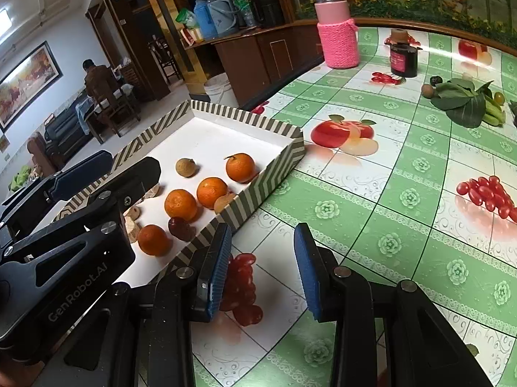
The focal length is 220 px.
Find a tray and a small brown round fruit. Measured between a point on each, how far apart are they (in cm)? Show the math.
Tray: at (205, 132), depth ≈ 33.3 cm
Small brown round fruit: at (225, 203), depth ≈ 19.8 cm
Gap in the image plane ≈ 10.3 cm
Depth gap = 33.3 - 19.8 = 13.5 cm
Straight-line distance = sqrt(gap in the image plane^2 + depth gap^2) = sqrt(10.3^2 + 13.5^2) = 17.0 cm
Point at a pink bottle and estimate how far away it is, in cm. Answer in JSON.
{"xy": [336, 28], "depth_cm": 34.4}
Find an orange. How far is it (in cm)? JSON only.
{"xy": [211, 188], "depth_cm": 21.4}
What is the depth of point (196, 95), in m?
2.248
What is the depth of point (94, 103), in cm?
253.5
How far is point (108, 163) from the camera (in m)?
0.148
